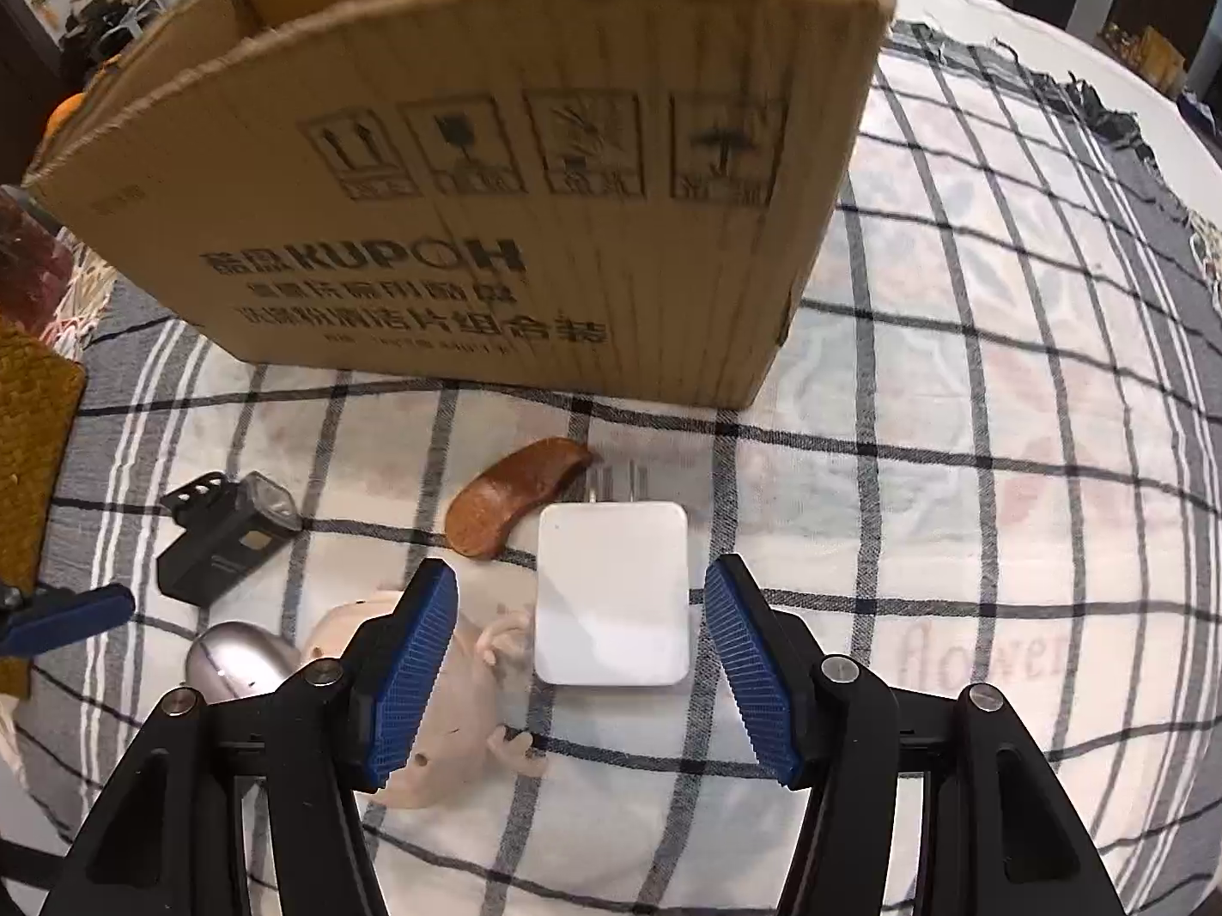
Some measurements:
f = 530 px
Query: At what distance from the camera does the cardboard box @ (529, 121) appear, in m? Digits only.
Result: 0.072
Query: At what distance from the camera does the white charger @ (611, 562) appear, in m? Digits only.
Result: 0.148
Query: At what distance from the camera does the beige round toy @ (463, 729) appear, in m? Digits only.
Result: 0.127
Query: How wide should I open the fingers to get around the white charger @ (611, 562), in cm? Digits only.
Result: 4.3
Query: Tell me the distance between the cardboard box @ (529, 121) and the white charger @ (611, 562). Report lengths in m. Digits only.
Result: 0.116
